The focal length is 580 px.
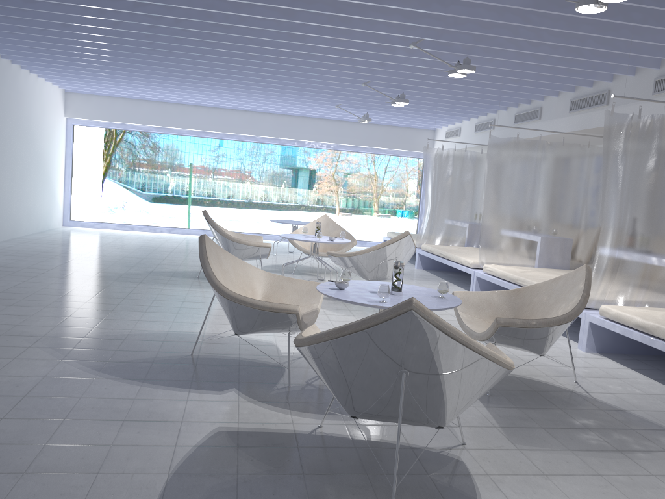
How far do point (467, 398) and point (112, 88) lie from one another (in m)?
9.05

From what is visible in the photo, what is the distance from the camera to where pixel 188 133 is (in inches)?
431

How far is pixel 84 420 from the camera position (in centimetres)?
252

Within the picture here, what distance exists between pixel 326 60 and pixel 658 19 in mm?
3203

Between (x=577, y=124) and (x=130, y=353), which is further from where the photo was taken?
(x=577, y=124)

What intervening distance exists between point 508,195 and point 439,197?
7.27ft

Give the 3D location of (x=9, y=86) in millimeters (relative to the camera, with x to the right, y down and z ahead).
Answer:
(-4468, -2250, 7965)

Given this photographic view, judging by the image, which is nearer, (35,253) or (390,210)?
(35,253)

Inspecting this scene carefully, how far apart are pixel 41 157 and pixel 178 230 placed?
2.71 m

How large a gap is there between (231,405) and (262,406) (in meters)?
0.15

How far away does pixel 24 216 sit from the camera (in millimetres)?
8840

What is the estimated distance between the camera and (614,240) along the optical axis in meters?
4.44

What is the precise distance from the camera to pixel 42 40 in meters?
6.42

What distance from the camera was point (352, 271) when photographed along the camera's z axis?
5847 mm

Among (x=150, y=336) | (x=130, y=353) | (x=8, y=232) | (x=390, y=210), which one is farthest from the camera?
(x=390, y=210)

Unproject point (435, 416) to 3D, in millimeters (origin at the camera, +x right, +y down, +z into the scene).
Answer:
(389, 632, 2178)

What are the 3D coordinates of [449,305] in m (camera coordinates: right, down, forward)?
(0.62, 0.30, 3.04)

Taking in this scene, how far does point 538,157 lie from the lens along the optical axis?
6632mm

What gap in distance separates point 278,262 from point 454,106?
353 centimetres

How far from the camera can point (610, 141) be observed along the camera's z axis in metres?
4.41

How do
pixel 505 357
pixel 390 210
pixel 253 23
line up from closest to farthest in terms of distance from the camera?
pixel 505 357 → pixel 253 23 → pixel 390 210

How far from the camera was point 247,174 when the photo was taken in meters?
12.8

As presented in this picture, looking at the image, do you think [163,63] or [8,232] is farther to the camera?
[8,232]
